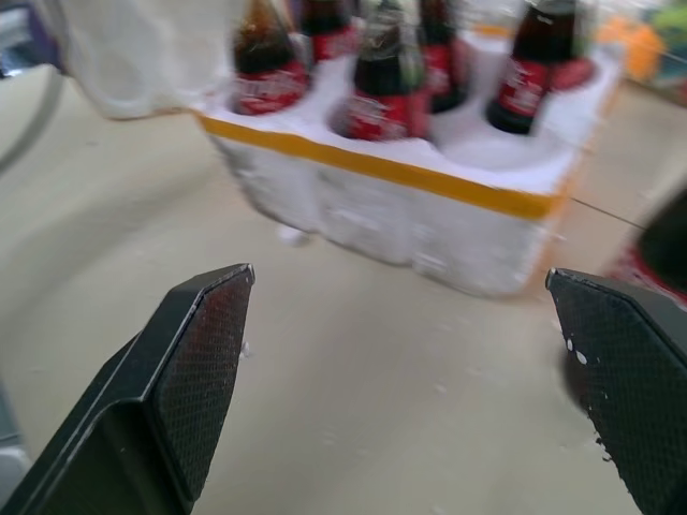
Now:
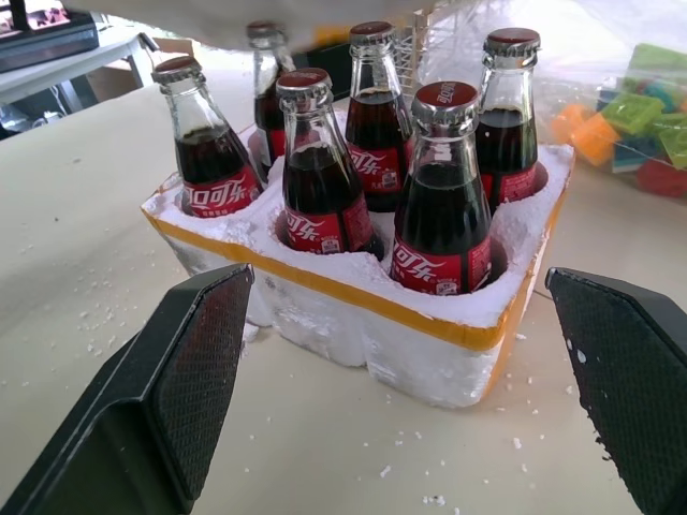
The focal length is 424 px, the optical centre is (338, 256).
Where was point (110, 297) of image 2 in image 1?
[152, 212]
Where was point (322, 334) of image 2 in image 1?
[372, 228]
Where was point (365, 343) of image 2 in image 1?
[416, 232]
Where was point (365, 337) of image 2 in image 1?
[417, 224]
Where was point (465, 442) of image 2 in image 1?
[507, 328]
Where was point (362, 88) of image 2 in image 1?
out of view
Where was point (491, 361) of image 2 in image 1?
[543, 237]
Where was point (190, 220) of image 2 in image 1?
[241, 117]
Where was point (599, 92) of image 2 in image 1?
[648, 0]
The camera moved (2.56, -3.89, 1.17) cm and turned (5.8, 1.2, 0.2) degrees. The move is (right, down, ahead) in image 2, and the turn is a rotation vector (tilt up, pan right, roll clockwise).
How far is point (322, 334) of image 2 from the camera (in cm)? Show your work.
Same point in image 1: (372, 228)
Lens distortion: small
Corrected for the turn = (372, 228) rotated by (-5.8, -1.2, -0.2) degrees = (363, 271)
Parallax in y = 271 − 334 = -63 px
Pixels from centre = 271 − 256 = 15 px
Depth = (focal length × move down − pixels from centre × move ahead) / parallax = (424 × (-3.89) − 15 × 1.17) / (-63) = (-1649.36 − 17.55) / (-63) = -1666.91 / (-63) = 26.5 cm
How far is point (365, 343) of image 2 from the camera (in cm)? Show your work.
Same point in image 1: (416, 232)
Lens distortion: small
Corrected for the turn = (416, 232) rotated by (-5.8, -1.2, -0.2) degrees = (407, 275)
Parallax in y = 275 − 343 = -68 px
Pixels from centre = 275 − 256 = 19 px
Depth = (focal length × move down − pixels from centre × move ahead) / parallax = (424 × (-3.89) − 19 × 1.17) / (-68) = (-1649.36 − 22.23) / (-68) = -1671.59 / (-68) = 24.6 cm
